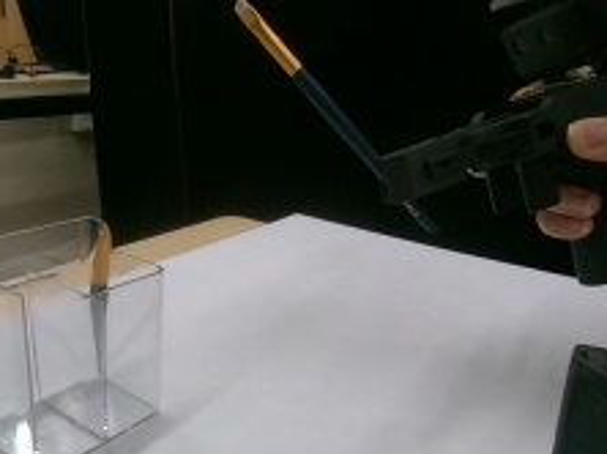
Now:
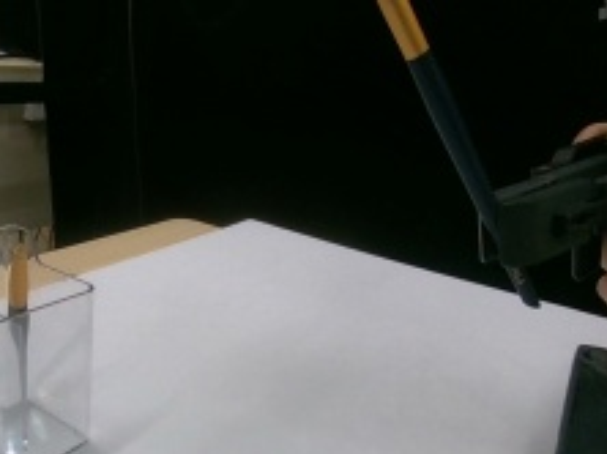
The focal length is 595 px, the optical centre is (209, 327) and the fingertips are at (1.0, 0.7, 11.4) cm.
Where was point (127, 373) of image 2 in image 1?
[193, 350]
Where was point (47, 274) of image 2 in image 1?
[121, 260]
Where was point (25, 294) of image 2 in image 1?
[107, 272]
